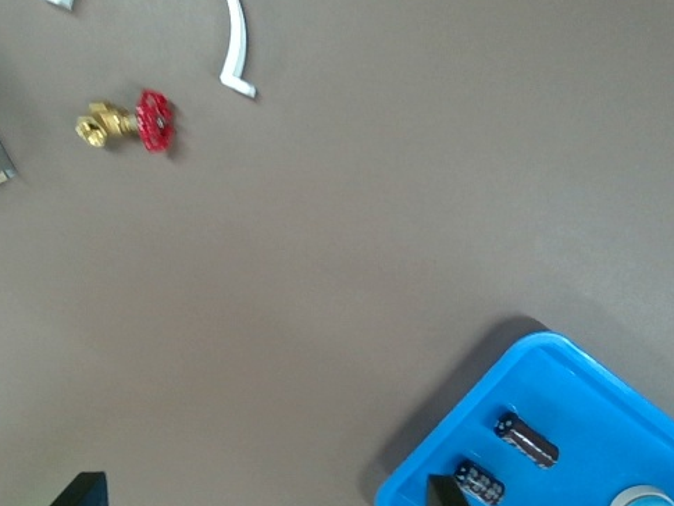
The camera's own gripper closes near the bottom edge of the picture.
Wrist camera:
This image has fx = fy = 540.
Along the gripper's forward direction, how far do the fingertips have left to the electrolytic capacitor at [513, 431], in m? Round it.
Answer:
0.36
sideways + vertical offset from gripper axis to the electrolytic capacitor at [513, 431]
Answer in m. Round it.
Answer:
0.22 to the right, 0.10 down
